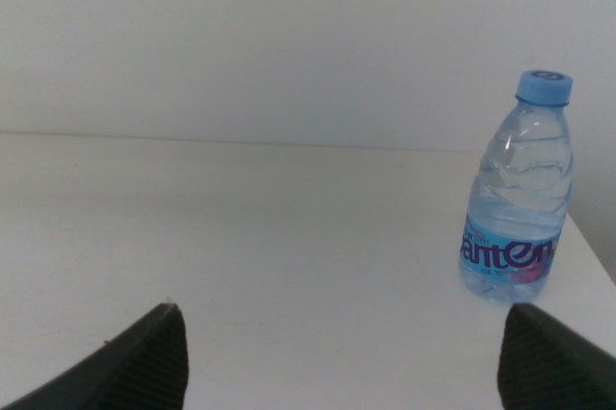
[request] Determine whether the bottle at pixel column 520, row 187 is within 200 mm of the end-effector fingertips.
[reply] No
